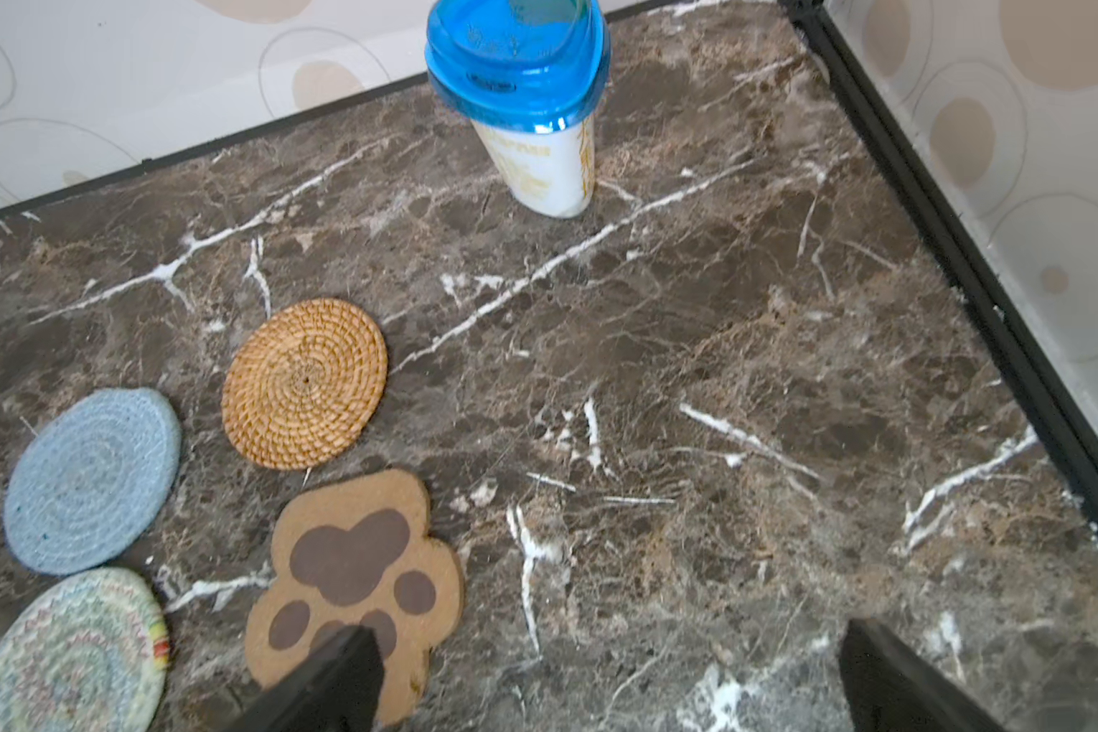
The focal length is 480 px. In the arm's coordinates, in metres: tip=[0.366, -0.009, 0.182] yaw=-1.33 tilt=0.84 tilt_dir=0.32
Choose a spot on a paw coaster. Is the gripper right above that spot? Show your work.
Paw coaster: pixel (361, 567)
Going straight down, the gripper lands at: (643, 607)
Error right in the picture ≈ -0.154 m
Error up in the picture ≈ 0.018 m
Picture right, in the arm's axes = (cos(yaw), sin(yaw)) = (cos(-1.33), sin(-1.33)) = (0.238, -0.971)
Picture up, in the arm's axes = (-sin(yaw), cos(yaw)) = (0.971, 0.238)
Move = error right × picture right + error up × picture up = -0.154 × (0.238, -0.971) + 0.018 × (0.971, 0.238) = (-0.019, 0.154) m
Goal = tip + move = (0.366, -0.009) + (-0.019, 0.154) = (0.347, 0.145) m
Distance to move = √((-0.019)² + 0.154²) = 0.155 m
Lined up (within 0.02 m)? 0.155 ≥ 0.02, so no
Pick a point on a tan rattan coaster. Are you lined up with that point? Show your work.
Tan rattan coaster: pixel (308, 372)
Going straight down, the gripper lands at: (643, 607)
Error right in the picture ≈ -0.210 m
Error up in the picture ≈ 0.127 m
Picture right, in the arm's axes = (cos(yaw), sin(yaw)) = (cos(-1.33), sin(-1.33)) = (0.238, -0.971)
Picture up, in the arm's axes = (-sin(yaw), cos(yaw)) = (0.971, 0.238)
Move = error right × picture right + error up × picture up = -0.210 × (0.238, -0.971) + 0.127 × (0.971, 0.238) = (0.073, 0.234) m
Goal = tip + move = (0.366, -0.009) + (0.073, 0.234) = (0.439, 0.225) m
Distance to move = √(0.073² + 0.234²) = 0.245 m
Lined up (within 0.02 m)? 0.245 ≥ 0.02, so no
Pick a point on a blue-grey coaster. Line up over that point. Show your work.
Blue-grey coaster: pixel (92, 477)
Going straight down, the gripper lands at: (643, 607)
Error right in the picture ≈ -0.335 m
Error up in the picture ≈ 0.066 m
Picture right, in the arm's axes = (cos(yaw), sin(yaw)) = (cos(-1.33), sin(-1.33)) = (0.238, -0.971)
Picture up, in the arm's axes = (-sin(yaw), cos(yaw)) = (0.971, 0.238)
Move = error right × picture right + error up × picture up = -0.335 × (0.238, -0.971) + 0.066 × (0.971, 0.238) = (-0.016, 0.341) m
Goal = tip + move = (0.366, -0.009) + (-0.016, 0.341) = (0.350, 0.332) m
Distance to move = √((-0.016)² + 0.341²) = 0.341 m
Lined up before the move (within 0.02 m)? 0.341 ≥ 0.02, so no
